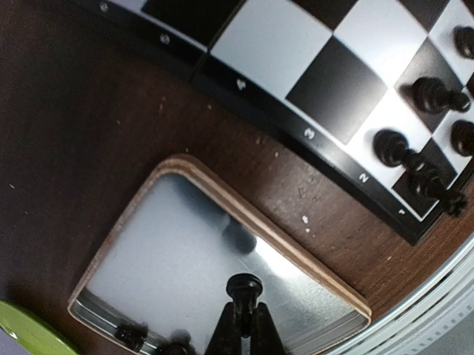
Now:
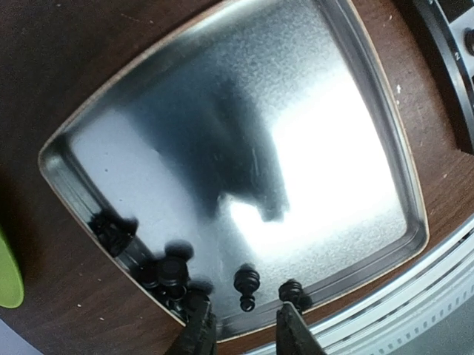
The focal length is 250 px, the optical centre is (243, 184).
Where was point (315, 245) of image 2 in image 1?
hidden
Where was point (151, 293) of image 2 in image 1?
out of view
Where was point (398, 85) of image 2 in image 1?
[303, 216]
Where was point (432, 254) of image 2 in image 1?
[401, 306]
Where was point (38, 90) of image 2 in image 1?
[49, 264]
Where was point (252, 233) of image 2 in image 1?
hidden
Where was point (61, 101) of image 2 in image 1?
[67, 271]
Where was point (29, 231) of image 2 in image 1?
[82, 333]
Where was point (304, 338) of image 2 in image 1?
on the gripper
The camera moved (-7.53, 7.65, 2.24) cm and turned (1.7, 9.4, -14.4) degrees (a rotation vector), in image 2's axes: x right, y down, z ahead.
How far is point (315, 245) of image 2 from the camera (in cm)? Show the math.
In image 1: hidden, so can't triangulate
Estimated depth ≈ 13.8 cm
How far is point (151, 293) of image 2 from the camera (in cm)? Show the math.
In image 1: out of view, so can't triangulate
Estimated depth ≈ 13.3 cm
